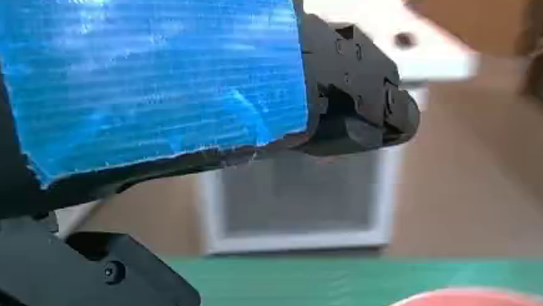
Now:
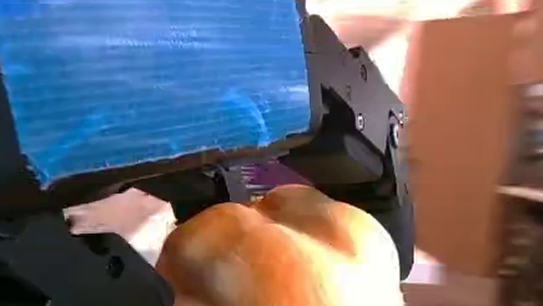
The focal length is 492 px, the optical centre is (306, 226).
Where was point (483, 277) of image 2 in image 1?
[514, 57]
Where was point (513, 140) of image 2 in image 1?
out of view
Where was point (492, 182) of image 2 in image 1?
out of view
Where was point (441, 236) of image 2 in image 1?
[470, 15]
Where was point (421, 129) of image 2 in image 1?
out of view
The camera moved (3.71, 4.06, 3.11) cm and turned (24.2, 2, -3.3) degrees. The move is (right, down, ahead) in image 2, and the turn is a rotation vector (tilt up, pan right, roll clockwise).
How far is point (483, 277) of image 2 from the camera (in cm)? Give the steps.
Same point in image 1: (514, 57)
Lens distortion: small
Without the rotation = (514, 57) rotated by (-24.2, -2, 3.3) degrees = (488, 283)
Shift in y = 283 − 277 = 6 px, too small to triangulate
Estimated depth ≈ 333.6 cm
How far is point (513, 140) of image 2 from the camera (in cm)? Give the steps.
Same point in image 1: out of view, so can't triangulate
Estimated depth ≈ 317.6 cm
